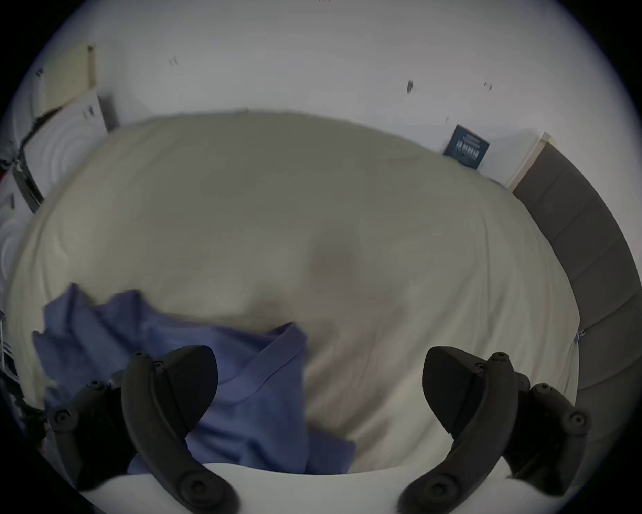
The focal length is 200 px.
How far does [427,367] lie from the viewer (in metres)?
0.093

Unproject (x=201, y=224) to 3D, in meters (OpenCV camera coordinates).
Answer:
(-0.156, -0.042, 0.222)

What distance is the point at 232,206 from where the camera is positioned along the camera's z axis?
246 mm

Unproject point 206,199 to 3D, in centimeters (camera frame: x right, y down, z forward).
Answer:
(-16.8, -8.4, 24.7)

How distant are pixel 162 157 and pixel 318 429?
0.526m

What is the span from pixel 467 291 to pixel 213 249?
1.124ft

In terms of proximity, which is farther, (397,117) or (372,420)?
(397,117)

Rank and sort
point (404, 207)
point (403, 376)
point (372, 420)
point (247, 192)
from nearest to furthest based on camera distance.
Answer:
point (372, 420) → point (403, 376) → point (247, 192) → point (404, 207)

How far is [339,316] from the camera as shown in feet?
0.621

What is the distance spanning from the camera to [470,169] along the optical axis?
55.7cm

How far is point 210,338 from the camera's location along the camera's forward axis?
16.2cm

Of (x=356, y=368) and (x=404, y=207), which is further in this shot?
(x=404, y=207)

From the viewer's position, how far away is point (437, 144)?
1.921 ft

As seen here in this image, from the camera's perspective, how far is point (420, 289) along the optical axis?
220 millimetres

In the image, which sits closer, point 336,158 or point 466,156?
point 336,158

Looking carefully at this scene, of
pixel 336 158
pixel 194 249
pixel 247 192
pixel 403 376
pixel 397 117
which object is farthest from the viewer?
pixel 397 117

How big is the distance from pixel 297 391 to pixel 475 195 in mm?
571

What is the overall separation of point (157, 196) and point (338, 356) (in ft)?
1.155

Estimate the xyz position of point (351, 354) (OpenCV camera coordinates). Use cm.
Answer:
(2.9, 9.3, 17.1)

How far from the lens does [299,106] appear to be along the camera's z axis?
0.570m

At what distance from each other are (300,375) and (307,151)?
37.3 cm

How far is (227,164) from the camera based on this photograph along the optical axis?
0.297 metres

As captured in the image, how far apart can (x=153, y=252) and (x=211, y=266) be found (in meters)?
0.092
